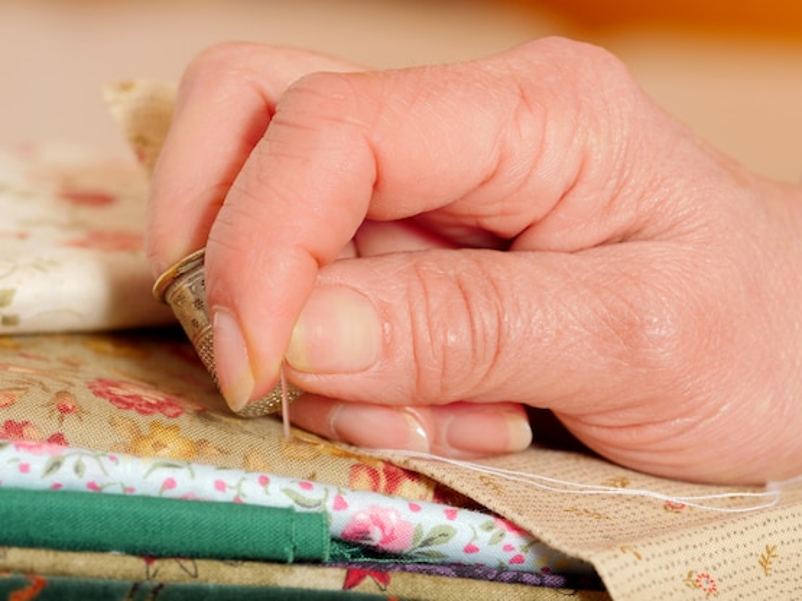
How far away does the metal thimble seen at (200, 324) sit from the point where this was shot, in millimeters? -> 240 millimetres
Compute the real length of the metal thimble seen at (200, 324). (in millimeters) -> 24 millimetres
